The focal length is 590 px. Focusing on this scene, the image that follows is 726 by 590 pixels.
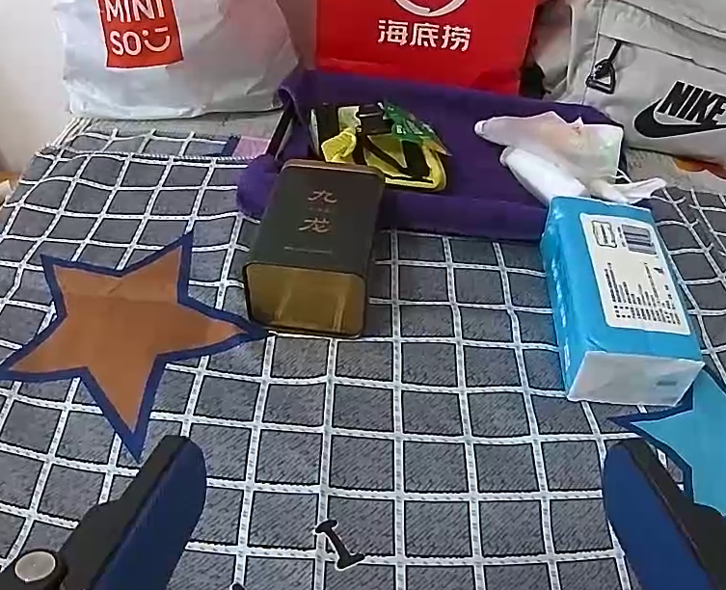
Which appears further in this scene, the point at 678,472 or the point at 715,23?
the point at 715,23

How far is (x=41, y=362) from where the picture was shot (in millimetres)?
366

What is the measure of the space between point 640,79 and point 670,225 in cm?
17.6

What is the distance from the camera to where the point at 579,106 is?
60.1 cm

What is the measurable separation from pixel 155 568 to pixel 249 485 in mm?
244

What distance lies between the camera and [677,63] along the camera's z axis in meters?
0.553

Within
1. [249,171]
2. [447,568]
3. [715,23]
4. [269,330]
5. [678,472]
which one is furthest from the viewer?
[715,23]

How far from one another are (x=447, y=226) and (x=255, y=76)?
0.264 m

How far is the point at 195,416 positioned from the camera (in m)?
0.349

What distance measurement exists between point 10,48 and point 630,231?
2.696ft

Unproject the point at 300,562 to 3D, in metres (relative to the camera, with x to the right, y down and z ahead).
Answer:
(-0.035, 0.141, 0.291)

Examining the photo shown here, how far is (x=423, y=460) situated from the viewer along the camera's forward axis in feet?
1.118

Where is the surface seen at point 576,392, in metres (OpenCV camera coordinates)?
(0.140, 0.065, 0.370)

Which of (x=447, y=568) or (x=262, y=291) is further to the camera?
(x=262, y=291)

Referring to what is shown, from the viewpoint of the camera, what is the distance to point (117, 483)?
12.40 inches

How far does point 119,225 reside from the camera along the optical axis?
47.3 centimetres

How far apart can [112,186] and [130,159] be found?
1.52 inches

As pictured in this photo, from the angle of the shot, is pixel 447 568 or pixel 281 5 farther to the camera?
pixel 281 5

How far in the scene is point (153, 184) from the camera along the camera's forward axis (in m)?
0.512

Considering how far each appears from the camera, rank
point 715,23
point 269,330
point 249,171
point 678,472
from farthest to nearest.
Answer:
point 715,23 → point 249,171 → point 269,330 → point 678,472

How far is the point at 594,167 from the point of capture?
1.649 ft

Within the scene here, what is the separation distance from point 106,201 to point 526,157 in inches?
14.74

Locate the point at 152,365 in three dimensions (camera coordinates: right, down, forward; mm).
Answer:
(-139, 47, 374)
